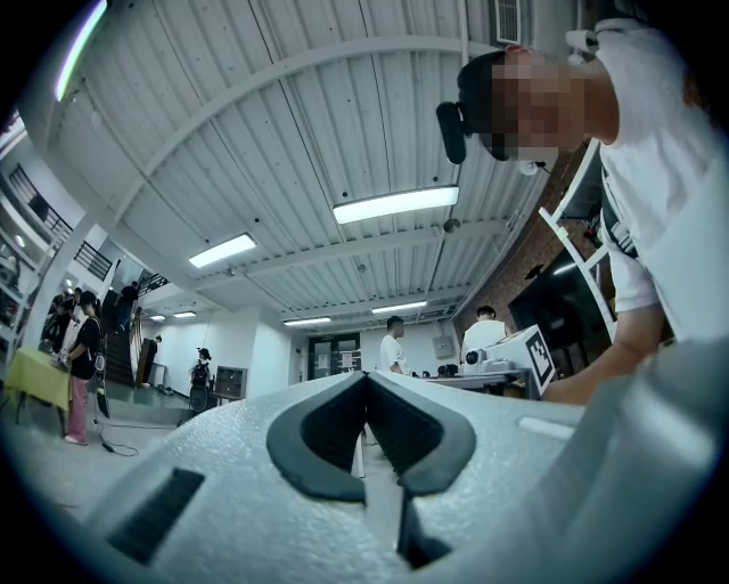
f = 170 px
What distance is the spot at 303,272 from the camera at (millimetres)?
about 3214 millimetres
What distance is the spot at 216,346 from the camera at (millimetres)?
about 3664 millimetres
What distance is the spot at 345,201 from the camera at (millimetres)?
about 2063 millimetres
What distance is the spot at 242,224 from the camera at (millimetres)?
about 2107 millimetres
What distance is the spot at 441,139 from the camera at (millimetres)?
about 1434 millimetres
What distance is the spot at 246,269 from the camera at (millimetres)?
about 2813 millimetres
